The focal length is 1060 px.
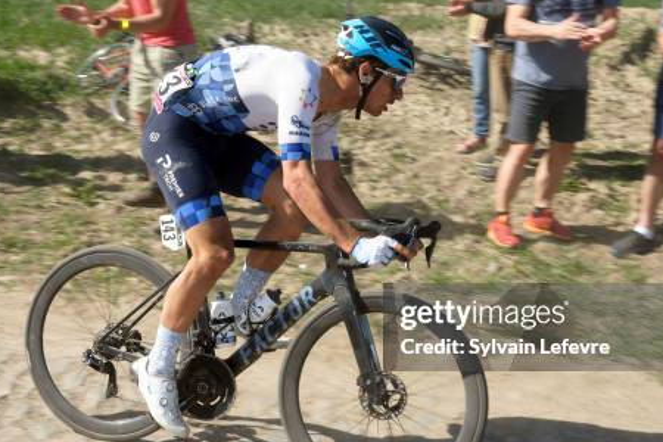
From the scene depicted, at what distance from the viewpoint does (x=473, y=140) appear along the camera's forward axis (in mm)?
9457

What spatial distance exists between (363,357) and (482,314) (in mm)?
2571

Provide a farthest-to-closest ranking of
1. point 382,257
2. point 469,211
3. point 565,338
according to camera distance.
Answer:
point 469,211 → point 565,338 → point 382,257

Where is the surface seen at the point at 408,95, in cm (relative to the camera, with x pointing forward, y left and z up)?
(1114, -81, 132)

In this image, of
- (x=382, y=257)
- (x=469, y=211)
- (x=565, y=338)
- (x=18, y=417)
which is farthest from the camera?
(x=469, y=211)

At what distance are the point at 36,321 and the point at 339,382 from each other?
1.48m

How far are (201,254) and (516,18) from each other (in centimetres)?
361

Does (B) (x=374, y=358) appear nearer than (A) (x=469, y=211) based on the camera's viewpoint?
Yes

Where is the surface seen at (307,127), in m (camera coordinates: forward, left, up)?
(4.26, 0.10, 0.38)

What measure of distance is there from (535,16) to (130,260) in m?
3.68

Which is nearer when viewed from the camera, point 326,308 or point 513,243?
point 326,308

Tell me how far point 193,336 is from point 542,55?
11.9 feet

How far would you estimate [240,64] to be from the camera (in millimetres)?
4510

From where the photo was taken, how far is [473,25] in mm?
9039

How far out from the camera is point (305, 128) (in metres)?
4.25

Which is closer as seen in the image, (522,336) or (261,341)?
(261,341)

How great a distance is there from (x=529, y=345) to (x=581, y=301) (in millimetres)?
727

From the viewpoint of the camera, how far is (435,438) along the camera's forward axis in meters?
4.72

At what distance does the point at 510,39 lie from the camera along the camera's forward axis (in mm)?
7899

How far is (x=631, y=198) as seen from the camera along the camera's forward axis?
339 inches

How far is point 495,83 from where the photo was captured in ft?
29.9

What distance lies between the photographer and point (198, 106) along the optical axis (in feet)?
15.1

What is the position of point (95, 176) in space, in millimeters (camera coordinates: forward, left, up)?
(8763, 1969, 374)
